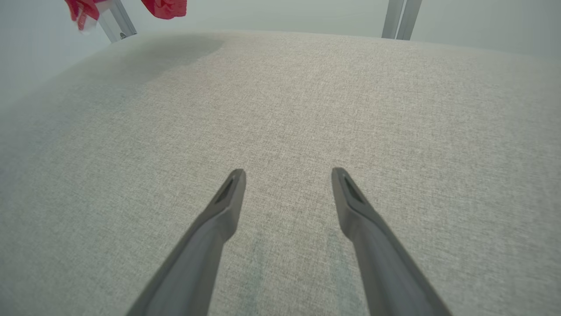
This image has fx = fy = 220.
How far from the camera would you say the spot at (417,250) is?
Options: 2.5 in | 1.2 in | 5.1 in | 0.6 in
5.1 in

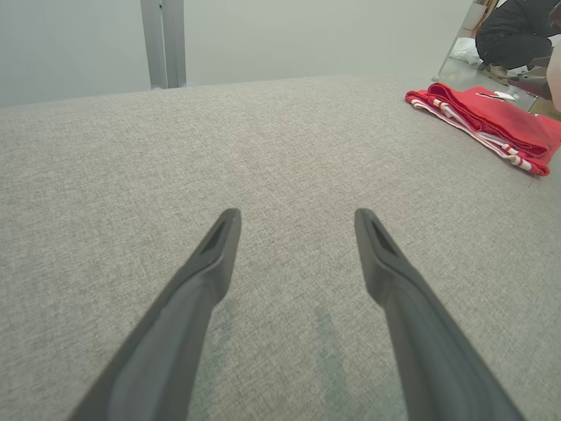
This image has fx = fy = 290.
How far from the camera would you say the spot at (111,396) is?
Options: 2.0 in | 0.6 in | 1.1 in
2.0 in

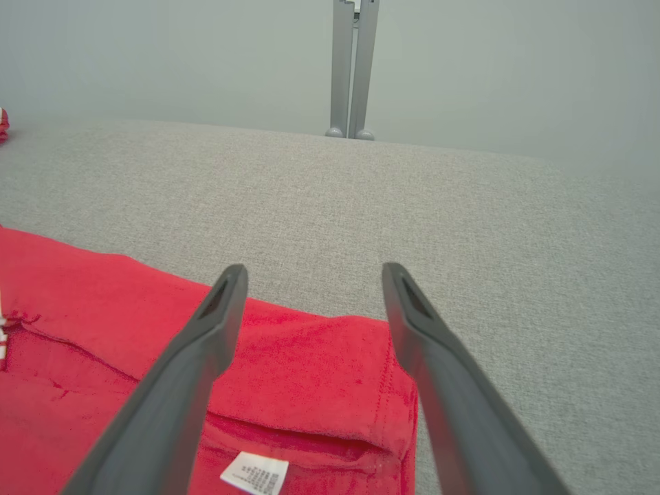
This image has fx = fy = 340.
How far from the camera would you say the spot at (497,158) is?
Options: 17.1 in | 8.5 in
17.1 in

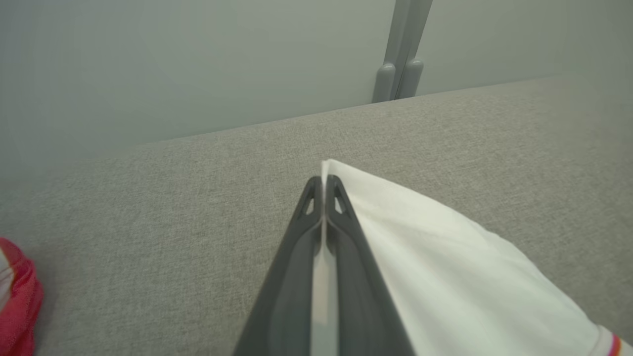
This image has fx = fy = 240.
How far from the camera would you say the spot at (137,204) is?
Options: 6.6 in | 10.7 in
6.6 in

